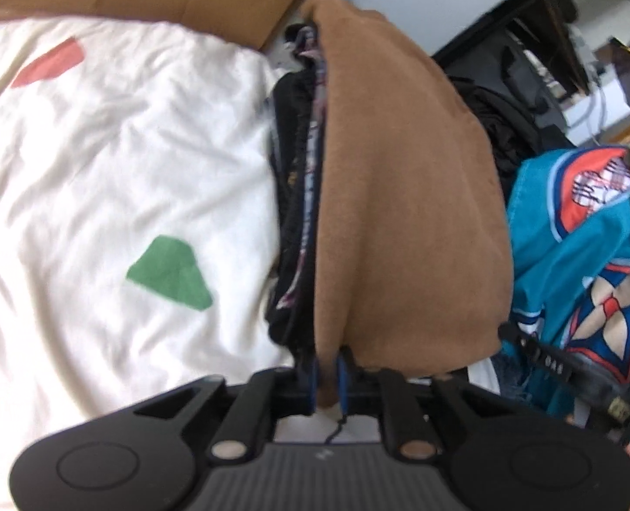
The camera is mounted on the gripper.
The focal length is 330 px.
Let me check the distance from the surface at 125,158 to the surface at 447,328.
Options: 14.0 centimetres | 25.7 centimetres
25.7 centimetres
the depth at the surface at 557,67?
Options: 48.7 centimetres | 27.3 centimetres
48.7 centimetres
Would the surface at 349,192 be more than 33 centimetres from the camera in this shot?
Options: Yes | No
No
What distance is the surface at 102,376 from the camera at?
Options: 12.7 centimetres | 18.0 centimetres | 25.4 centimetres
12.7 centimetres
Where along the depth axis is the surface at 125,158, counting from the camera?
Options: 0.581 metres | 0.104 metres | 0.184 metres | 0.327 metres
0.184 metres
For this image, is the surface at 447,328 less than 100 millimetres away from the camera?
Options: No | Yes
No
